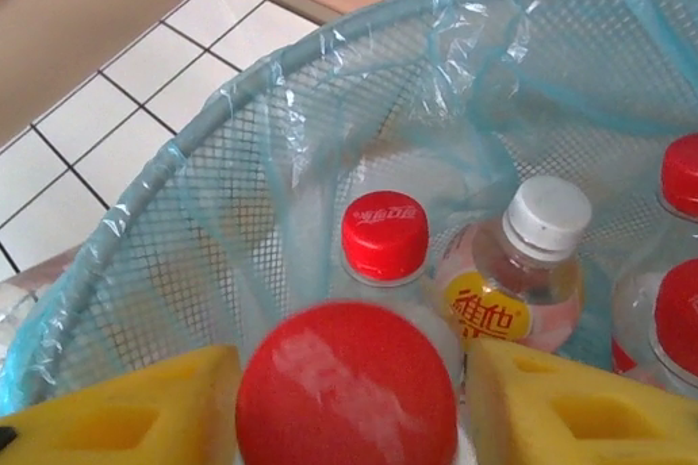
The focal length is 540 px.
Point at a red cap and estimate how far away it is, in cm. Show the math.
Position in the image: (345, 404)
Edges: (238, 396), (453, 396)
Size in pixels = 453 - 238 = 215 px
Real size: about 3.1 cm
Depth = focal length * real size / size in pixels = 540 * 3.1 / 215 = 7.8 cm
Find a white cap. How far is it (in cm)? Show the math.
Position in the image: (547, 218)
Edges: (528, 254), (565, 181)
Size in pixels = sqrt((565 - 528)^2 + (254 - 181)^2) = 82 px
Real size: about 3.2 cm
Depth = focal length * real size / size in pixels = 540 * 3.2 / 82 = 21.1 cm
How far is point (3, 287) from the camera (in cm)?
43.2
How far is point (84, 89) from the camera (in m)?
0.64
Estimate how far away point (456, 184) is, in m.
0.20
